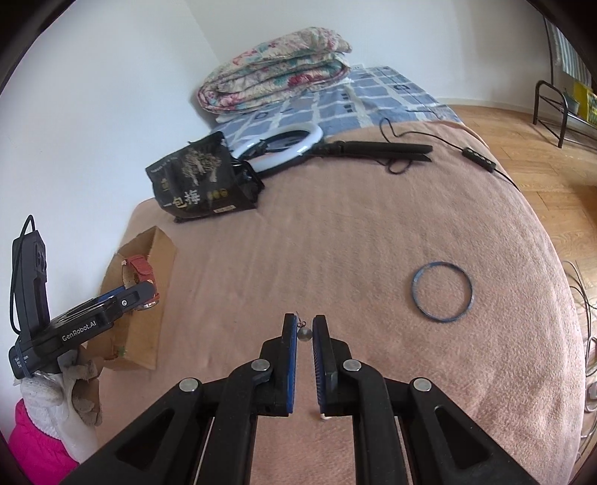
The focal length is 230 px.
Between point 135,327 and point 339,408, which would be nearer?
point 339,408

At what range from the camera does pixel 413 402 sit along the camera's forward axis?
50mm

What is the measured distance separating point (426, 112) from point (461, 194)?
1.220ft

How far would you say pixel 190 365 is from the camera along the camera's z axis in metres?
0.243

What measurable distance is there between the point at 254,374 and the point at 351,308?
0.587ft

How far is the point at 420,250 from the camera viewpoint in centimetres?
24.1

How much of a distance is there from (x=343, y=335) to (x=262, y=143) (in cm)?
52.2

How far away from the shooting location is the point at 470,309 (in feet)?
0.583

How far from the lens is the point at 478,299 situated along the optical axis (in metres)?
0.179

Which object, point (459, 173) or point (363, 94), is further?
point (363, 94)

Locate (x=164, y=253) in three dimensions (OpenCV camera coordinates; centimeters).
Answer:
(-24.3, 1.7, 37.0)

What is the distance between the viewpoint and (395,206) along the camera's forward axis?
0.297 meters

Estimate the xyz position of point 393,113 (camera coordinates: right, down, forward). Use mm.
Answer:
(251, -347, 508)

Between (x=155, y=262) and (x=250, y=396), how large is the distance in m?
0.359

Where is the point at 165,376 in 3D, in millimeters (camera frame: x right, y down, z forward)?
(-188, 182, 243)

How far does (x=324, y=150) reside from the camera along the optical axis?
42.3 cm

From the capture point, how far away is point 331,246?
29.0cm

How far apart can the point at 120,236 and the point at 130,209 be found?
0.102 m

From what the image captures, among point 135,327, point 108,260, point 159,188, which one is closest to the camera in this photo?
point 135,327

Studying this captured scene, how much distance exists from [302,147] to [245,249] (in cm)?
24.2

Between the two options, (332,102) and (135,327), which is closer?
(135,327)

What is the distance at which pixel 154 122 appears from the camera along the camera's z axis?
71.5 centimetres

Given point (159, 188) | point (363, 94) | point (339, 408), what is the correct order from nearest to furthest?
point (339, 408) → point (159, 188) → point (363, 94)
